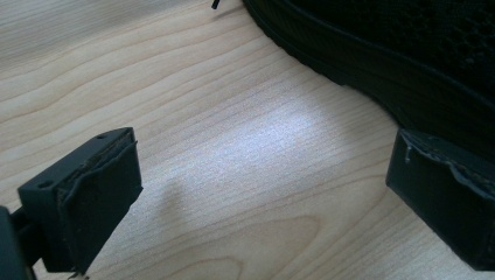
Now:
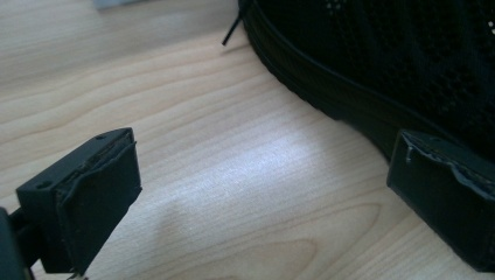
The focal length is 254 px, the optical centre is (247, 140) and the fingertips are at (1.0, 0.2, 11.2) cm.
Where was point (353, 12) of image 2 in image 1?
out of view
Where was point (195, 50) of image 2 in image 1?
[183, 17]
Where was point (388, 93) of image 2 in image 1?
[399, 49]
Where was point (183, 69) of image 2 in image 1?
[172, 38]
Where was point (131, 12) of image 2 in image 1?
out of view
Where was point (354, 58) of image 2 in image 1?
[359, 10]
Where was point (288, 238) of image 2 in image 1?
[289, 215]
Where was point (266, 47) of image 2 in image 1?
[260, 6]
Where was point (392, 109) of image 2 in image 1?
[405, 67]
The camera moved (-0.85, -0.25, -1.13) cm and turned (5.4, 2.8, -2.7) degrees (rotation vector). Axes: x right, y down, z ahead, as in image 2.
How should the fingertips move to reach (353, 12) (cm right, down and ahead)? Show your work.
Same point in image 1: out of view, so can't triangulate
Depth by eye ~ 11.6 cm
Right of the camera = (x - centre x) * depth / focal length = (353 - 247) * 11.6 / 254 = 4.8 cm
Down from the camera = (y - centre y) * depth / focal length = (12 - 140) * 11.6 / 254 = -5.8 cm
From the fingertips = (right, down, depth) - fingertips = (4.8, -5.8, 11.6) - (1.0, 0.2, 11.2) = (3.8, -6.0, 0.4) cm
Would the fingertips close on that exact spot? no
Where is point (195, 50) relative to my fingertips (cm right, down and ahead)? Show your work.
Same point in image 1: (183, 17)
Lens distortion: small
Corrected for the turn = (183, 17) rotated by (-5.4, -2.8, 2.7) degrees = (178, 41)
Shift in x = 178 - 195 = -17 px
Pixels from centre = 178 - 247 = -69 px
Depth = (focal length * move right - pixels from centre * move ahead) / shift = (254 * (-0.85) - (-69) * (-1.13)) / (-17) = (-215.9 - 77.97) / (-17) = -293.87 / (-17) = 17.3 cm
Right of the camera = (x - centre x) * depth / focal length = (195 - 247) * 17.3 / 254 = -3.5 cm
Down from the camera = (y - centre y) * depth / focal length = (50 - 140) * 17.3 / 254 = -6.1 cm
From the fingertips = (right, down, depth) - fingertips = (-3.5, -6.1, 17.3) - (1.0, 0.2, 11.2) = (-4.5, -6.3, 6.1) cm
Would the fingertips close on that exact spot? no
